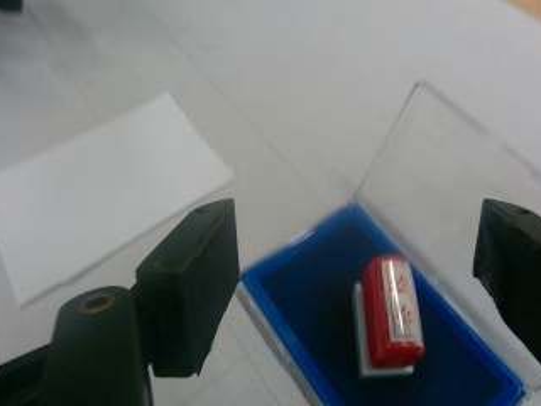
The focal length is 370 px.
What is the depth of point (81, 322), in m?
0.062
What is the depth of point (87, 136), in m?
0.273
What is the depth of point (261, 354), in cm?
19.6
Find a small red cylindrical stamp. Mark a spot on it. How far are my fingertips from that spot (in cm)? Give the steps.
Where the fingertips would meet: at (353, 224), depth: about 11.2 cm
Small red cylindrical stamp: at (394, 340), depth: about 15.5 cm
Forward = object depth - fingertip depth = 15.5 - 11.2 = 4.3 cm
Right of the fingertips: about 2.1 cm
Down from the fingertips: about 5.2 cm
Distance = sqrt(forward^2 + right^2 + down^2) = sqrt(4.3^2 + 2.1^2 + 5.2^2) = 7.1 cm
